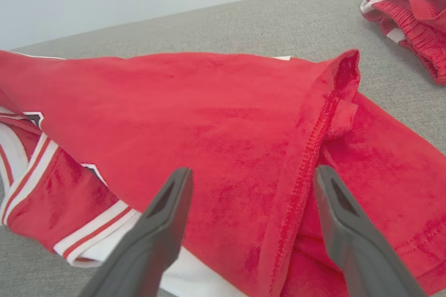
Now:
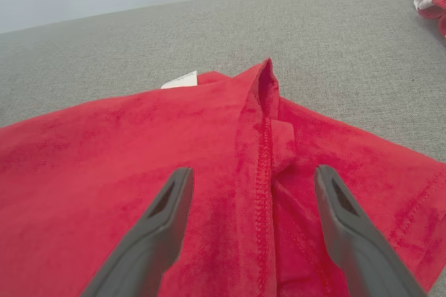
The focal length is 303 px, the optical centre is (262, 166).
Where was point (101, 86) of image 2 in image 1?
hidden
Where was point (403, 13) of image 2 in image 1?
[351, 18]
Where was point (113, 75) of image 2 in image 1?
hidden
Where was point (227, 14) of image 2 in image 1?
[194, 27]
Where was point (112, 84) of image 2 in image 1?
hidden
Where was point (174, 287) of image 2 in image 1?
hidden
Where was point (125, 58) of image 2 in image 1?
hidden
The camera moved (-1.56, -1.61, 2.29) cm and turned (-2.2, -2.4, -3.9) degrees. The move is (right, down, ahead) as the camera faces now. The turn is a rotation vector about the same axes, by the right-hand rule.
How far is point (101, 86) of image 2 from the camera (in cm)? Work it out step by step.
Same point in image 1: hidden, so can't triangulate
Depth by eye ≈ 25.8 cm
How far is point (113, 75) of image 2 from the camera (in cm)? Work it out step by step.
Same point in image 1: hidden, so can't triangulate
Depth by eye ≈ 26.7 cm
